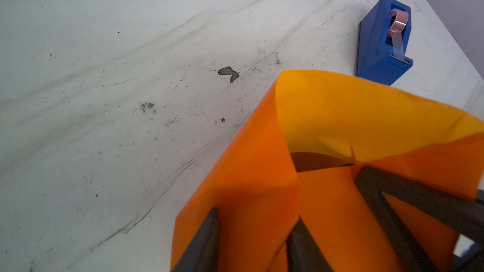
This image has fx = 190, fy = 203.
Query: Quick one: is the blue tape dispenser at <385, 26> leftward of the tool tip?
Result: no
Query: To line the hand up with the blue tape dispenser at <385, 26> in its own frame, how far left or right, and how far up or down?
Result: Move the gripper 0.230 meters right and 0.060 meters up.
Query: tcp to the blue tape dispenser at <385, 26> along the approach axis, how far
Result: About 0.292 meters along the axis.
